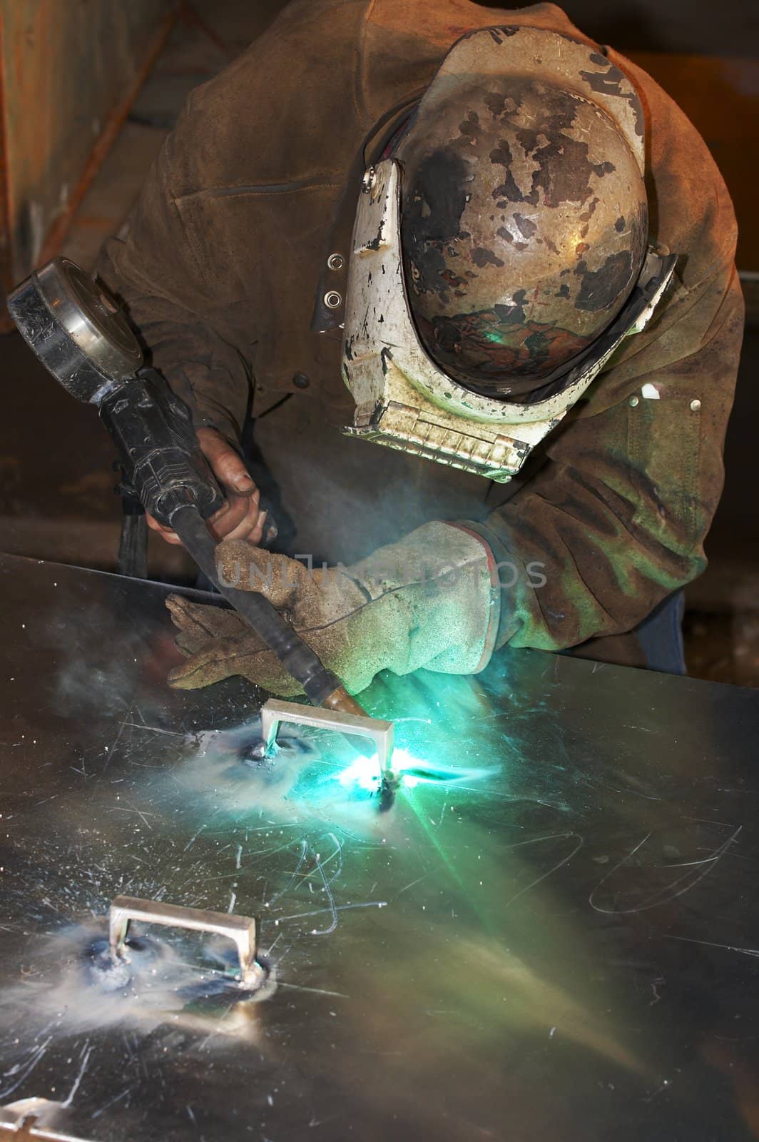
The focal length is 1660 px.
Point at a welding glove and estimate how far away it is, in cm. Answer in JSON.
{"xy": [352, 612], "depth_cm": 126.7}
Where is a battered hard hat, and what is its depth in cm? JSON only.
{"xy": [501, 250], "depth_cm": 113.6}
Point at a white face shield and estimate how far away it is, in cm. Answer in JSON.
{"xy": [416, 378], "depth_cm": 120.3}
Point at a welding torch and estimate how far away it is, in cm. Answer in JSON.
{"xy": [153, 445], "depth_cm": 132.1}
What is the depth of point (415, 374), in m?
1.20
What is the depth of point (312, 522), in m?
1.68
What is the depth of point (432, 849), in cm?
111.8
